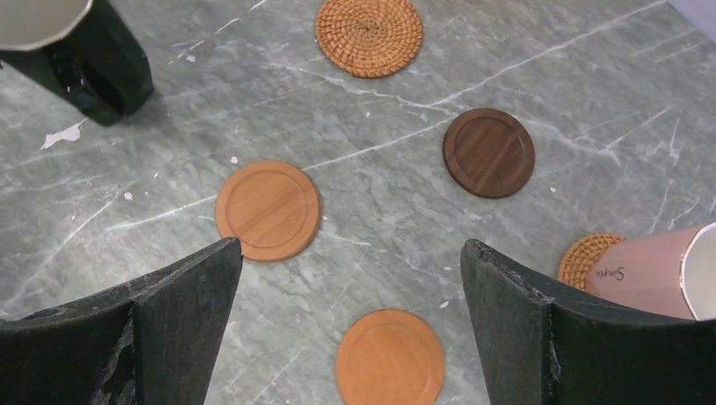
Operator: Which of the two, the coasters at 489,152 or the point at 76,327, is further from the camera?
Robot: coasters at 489,152
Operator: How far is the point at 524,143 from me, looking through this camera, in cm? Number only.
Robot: 35.8
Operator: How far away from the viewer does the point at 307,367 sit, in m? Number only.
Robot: 0.309
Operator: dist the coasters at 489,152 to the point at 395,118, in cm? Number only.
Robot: 9.5
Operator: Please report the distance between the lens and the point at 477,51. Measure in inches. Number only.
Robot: 15.1
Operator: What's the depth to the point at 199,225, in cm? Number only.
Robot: 32.8
